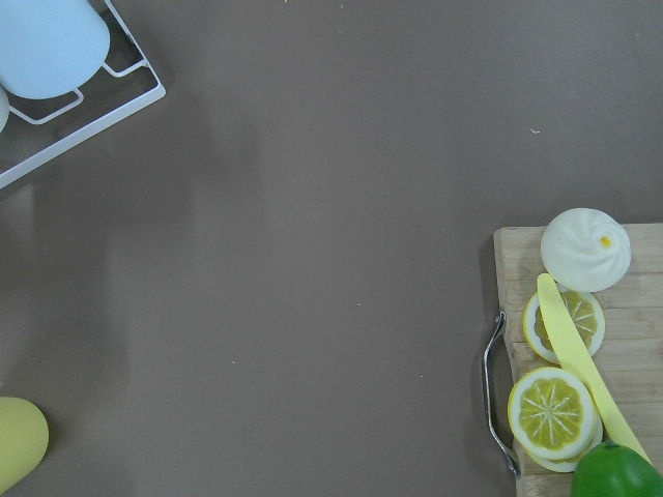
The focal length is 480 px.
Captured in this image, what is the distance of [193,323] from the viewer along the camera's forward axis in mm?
348

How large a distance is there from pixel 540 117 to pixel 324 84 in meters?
0.174

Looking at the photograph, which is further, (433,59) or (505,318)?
(433,59)

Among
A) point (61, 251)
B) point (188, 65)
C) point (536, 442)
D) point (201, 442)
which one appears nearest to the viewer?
point (536, 442)

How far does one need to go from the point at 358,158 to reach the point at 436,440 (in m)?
0.214

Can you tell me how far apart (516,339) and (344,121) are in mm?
207

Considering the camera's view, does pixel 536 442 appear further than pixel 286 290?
No

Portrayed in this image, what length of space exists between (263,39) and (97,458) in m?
0.337

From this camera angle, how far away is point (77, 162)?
36.9cm

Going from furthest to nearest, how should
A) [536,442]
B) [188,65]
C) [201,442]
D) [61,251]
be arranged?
[188,65] > [61,251] > [201,442] > [536,442]

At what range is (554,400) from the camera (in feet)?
1.026

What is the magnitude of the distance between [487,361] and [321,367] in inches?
4.66

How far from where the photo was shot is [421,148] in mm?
377

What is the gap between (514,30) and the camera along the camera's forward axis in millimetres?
398

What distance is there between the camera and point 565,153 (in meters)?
0.380

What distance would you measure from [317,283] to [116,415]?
168mm

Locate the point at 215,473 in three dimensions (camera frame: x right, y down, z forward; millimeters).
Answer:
(-79, 152, 329)

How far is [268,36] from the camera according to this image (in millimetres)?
391

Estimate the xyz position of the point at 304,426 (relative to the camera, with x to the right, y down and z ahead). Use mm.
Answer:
(-20, 122, 337)

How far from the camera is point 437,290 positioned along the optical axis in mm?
356

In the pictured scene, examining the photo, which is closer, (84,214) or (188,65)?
(84,214)

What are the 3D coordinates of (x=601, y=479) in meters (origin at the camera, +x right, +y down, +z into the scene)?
(0.158, 0.134, 0.282)

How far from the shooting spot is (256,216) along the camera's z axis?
14.32 inches
